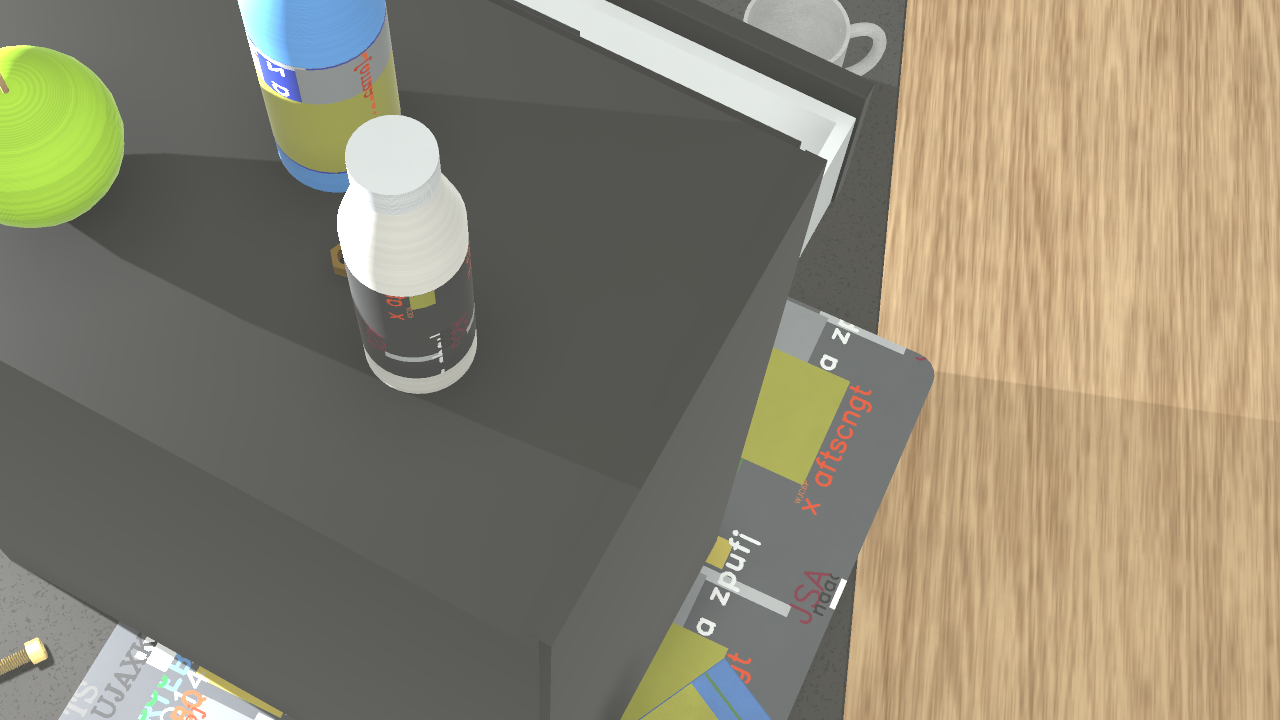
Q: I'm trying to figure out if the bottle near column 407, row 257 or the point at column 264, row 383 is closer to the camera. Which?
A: bottle near column 407, row 257
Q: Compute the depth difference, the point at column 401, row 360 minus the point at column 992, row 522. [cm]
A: -124
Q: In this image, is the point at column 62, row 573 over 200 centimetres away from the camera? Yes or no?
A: No
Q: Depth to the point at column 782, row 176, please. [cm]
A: 72
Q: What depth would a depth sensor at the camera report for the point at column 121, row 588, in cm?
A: 101
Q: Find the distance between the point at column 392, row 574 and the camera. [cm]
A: 64
